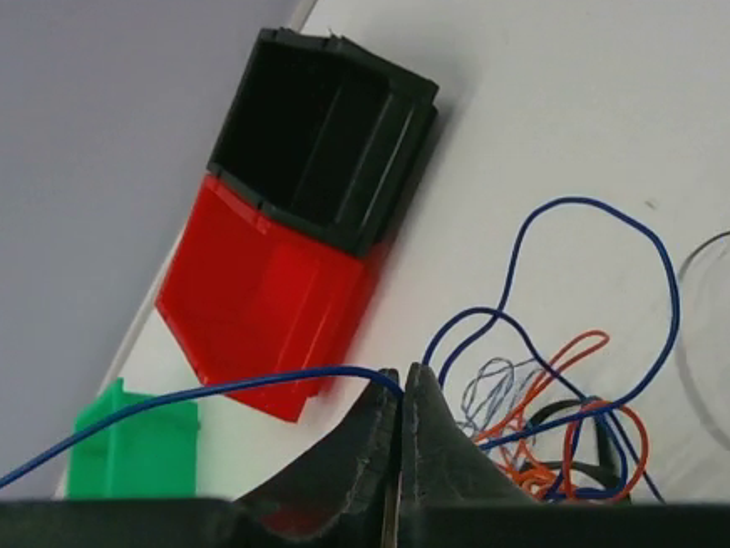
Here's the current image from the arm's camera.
Prompt: Looking at this photo, what's the depth of pixel [596, 429] (cm)? Reply in plain English.
Response: Its depth is about 28.9 centimeters.

Prompt: How long would a straight line from pixel [323, 384] to pixel [72, 481] be (cm)? Reply in plain English.
Response: Just about 32.1 centimeters.

Prompt: How much distance lies between pixel [427, 297] and pixel [596, 429], point to point (cm)? Reply in plain English.
Response: That's roughly 14.9 centimeters.

Prompt: Could you estimate how far pixel [72, 481] is from the camera (cm)? Reply in plain English.
Response: About 64.2 centimeters.

Prompt: camera to pixel [498, 342] longer than camera to pixel [694, 64]? Reply YES or NO.
Response: YES

Prompt: i need the depth for pixel [467, 290]
Use cm. Reply in plain English.
Response: It's about 38.3 centimeters away.

Prompt: Pixel [427, 297] and pixel [323, 384]: which is further from the camera? Reply in plain English.
Response: Probably pixel [323, 384].

